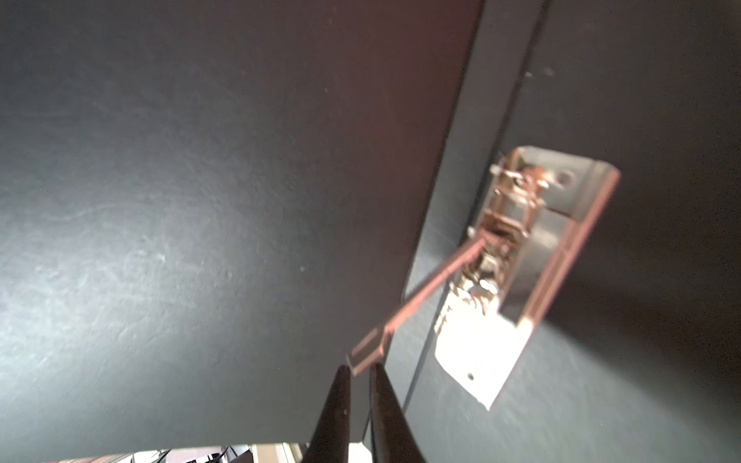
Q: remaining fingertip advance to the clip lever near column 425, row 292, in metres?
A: The clip lever near column 425, row 292: 0.029 m.
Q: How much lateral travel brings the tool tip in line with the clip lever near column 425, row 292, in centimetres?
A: 3.1 cm right, more or less.
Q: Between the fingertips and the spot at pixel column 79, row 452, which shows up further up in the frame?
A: In the frame, the fingertips appear further up.
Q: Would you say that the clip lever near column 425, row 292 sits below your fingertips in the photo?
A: No.
